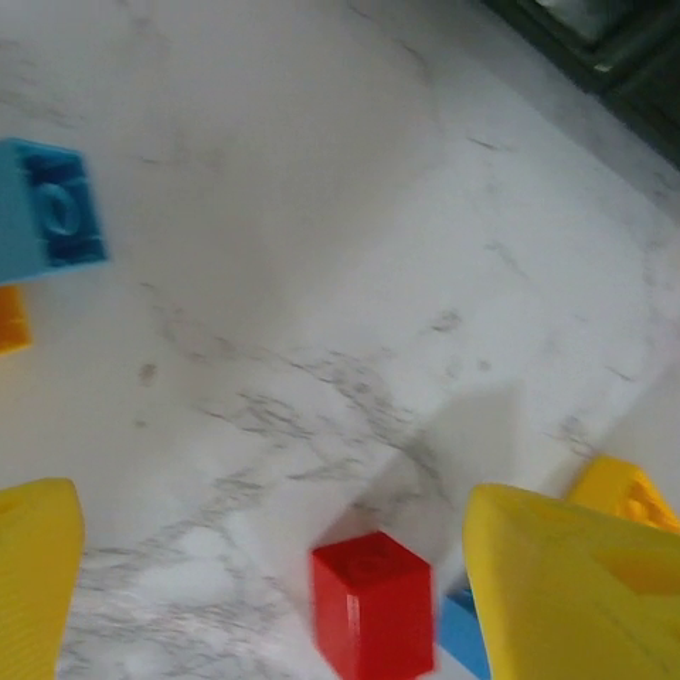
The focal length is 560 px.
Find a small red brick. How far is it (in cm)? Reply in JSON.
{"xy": [371, 602], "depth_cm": 17.5}
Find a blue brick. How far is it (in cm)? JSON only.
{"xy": [30, 210], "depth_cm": 12.8}
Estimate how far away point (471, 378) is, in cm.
22.3
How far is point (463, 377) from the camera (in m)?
0.221
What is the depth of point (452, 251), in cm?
21.5
